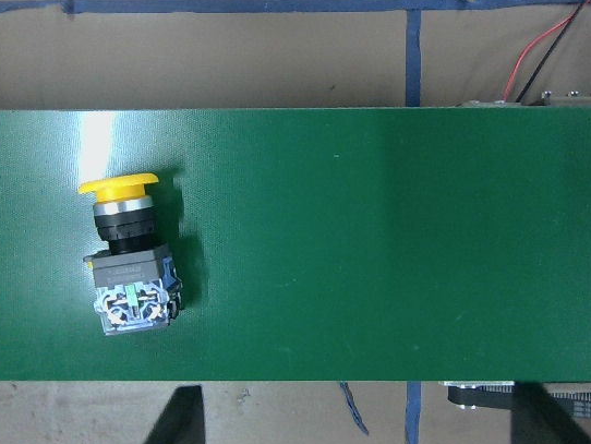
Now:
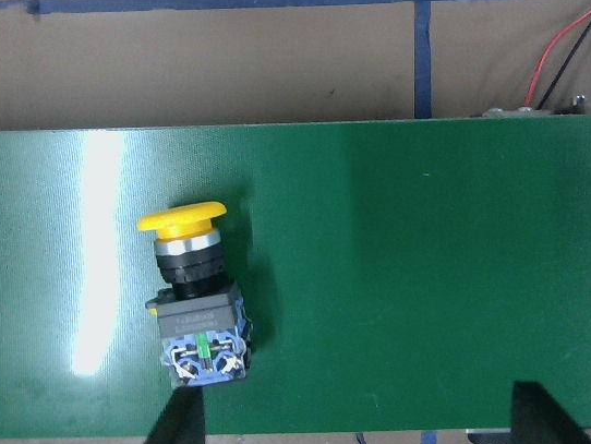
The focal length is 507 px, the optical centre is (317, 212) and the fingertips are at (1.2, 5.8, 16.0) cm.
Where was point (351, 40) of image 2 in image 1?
[350, 43]
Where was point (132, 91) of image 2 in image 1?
[151, 82]
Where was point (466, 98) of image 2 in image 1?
[452, 95]
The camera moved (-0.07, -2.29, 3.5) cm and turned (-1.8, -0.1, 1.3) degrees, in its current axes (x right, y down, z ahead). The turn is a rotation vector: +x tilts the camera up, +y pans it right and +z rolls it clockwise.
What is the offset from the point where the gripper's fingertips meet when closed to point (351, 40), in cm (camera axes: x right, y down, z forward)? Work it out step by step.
Match in image 1: (350, 43)
Lens distortion: small
Without the rotation = (350, 43) rotated by (1.8, 0.1, -1.3) degrees = (347, 24)
Disparity in y = 24 - 40 = -16 px
Pixels from centre = 24 - 212 = -188 px
Depth = (focal length · move down - pixels from centre · move ahead) / disparity = (507 · (-2.29) - (-188) · 3.5) / (-16) = (-1161.03 - (-658)) / (-16) = -503.03 / (-16) = 31.4 cm
Right of the camera = (x - centre x) · depth / focal length = (351 - 317) · 31.4 / 507 = 2.1 cm
Down from the camera = (y - centre y) · depth / focal length = (40 - 212) · 31.4 / 507 = -10.7 cm
From the fingertips = (right, down, depth) - fingertips = (2.1, -10.7, 31.4) - (1.2, 5.8, 16.0) = (0.9, -16.5, 15.4) cm
If I closed now, would that point be between the fingertips? no
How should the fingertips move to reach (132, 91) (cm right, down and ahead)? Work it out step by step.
Match in image 1: (151, 82)
Lens distortion: small
Without the rotation = (151, 82) rotated by (1.8, 0.1, -1.3) degrees = (147, 69)
Disparity in y = 69 - 91 = -22 px
Pixels from centre = 69 - 212 = -143 px
Depth = (focal length · move down - pixels from centre · move ahead) / disparity = (507 · (-2.29) - (-143) · 3.5) / (-22) = (-1161.03 - (-500.5)) / (-22) = -660.53 / (-22) = 30.0 cm
Right of the camera = (x - centre x) · depth / focal length = (132 - 317) · 30.0 / 507 = -10.9 cm
Down from the camera = (y - centre y) · depth / focal length = (91 - 212) · 30.0 / 507 = -7.2 cm
From the fingertips = (right, down, depth) - fingertips = (-10.9, -7.2, 30.0) - (1.2, 5.8, 16.0) = (-12.1, -13.0, 14.0) cm
If I closed now, would that point be between the fingertips? no
